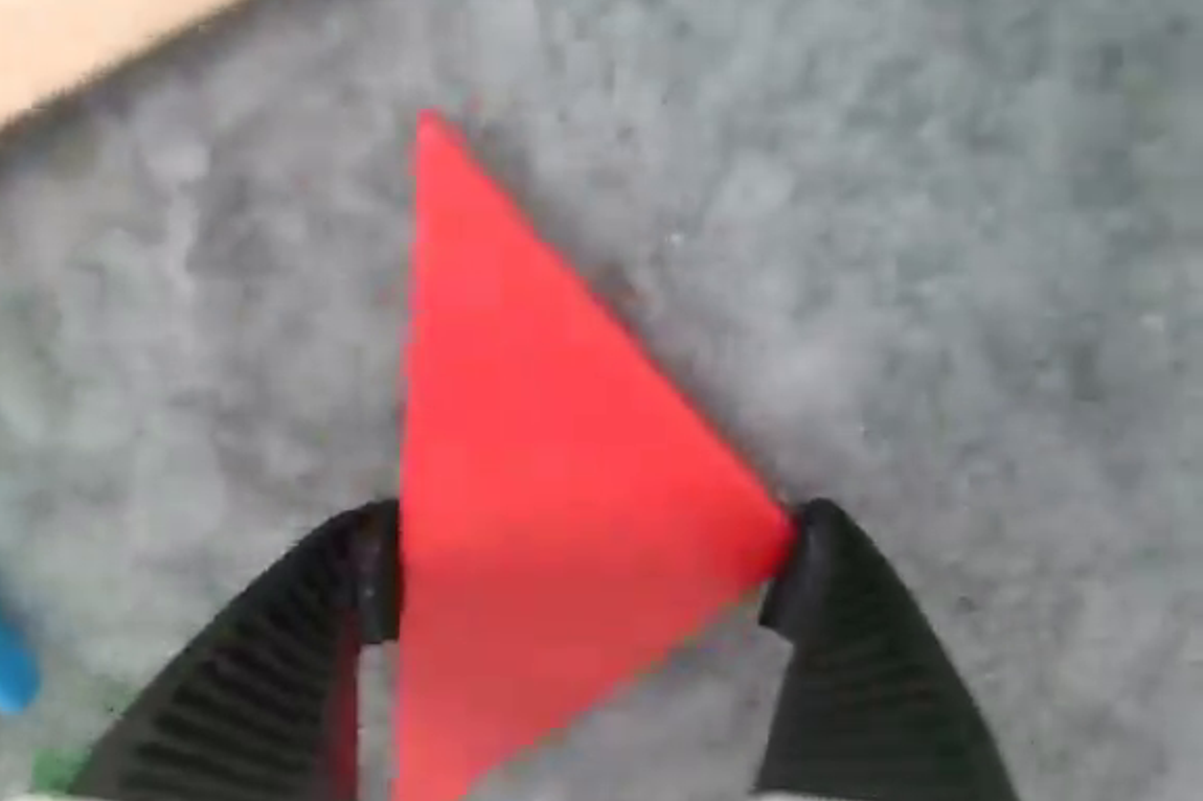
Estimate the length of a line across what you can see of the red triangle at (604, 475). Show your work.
Real size ≈ 3.9 cm
Edge pixels: (404, 470), (756, 479)
Size in the image = √((756 − 404)² + (479 − 470)²) = 352 px
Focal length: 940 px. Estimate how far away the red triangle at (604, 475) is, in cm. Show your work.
Distance = focal length × real size / size in the image = 940 × 3.9 / 352 = 10.4 cm
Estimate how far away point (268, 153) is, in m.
0.091
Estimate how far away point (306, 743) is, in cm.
8.5
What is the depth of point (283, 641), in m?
0.095
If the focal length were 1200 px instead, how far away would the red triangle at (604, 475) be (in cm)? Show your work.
Distance = focal length × real size / size in the image = 1200 × 3.9 / 352 = 13.3 cm
